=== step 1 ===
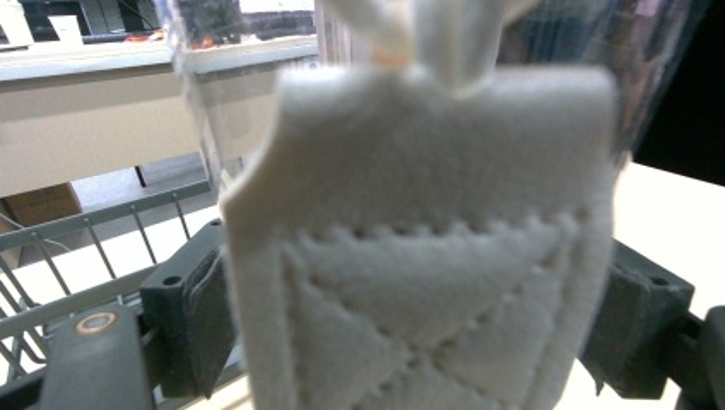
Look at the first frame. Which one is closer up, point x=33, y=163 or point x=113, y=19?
point x=33, y=163
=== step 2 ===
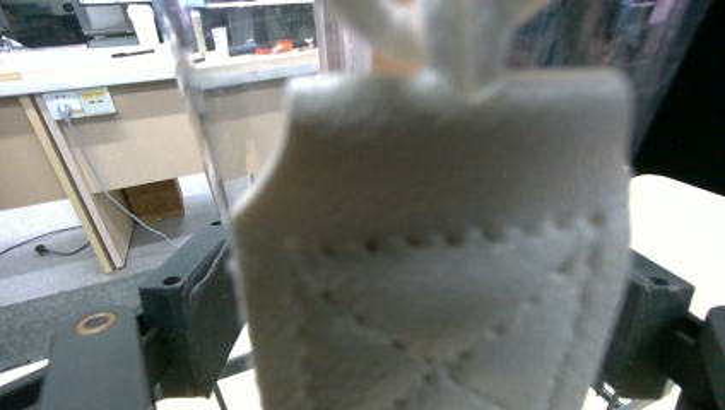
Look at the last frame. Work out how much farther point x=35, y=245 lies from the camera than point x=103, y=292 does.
about 0.9 feet
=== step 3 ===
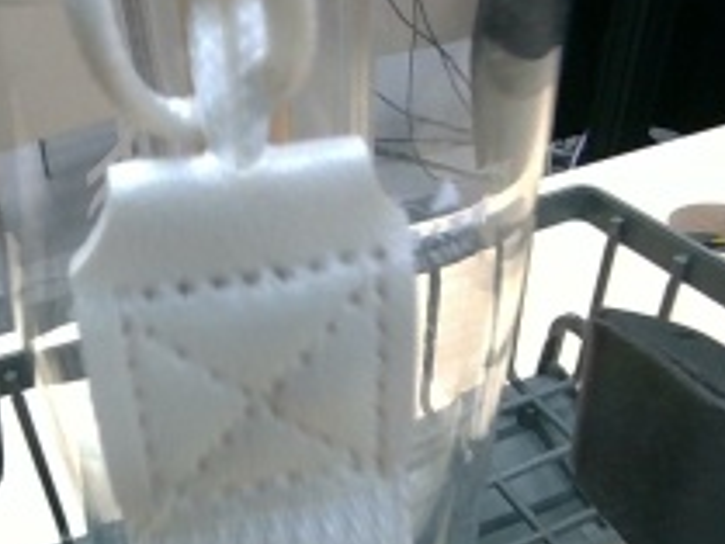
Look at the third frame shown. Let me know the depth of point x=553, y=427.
about 0.8 feet
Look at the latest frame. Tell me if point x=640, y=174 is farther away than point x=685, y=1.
no
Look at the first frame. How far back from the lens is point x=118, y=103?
about 4.2 feet
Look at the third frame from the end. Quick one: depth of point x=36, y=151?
about 4.0 feet
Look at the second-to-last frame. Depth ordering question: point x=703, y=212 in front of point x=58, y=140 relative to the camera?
yes
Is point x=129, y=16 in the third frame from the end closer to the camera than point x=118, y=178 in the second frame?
no
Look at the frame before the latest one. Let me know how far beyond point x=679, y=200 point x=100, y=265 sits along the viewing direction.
about 3.1 feet
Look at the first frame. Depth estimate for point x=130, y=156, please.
about 4.5 feet
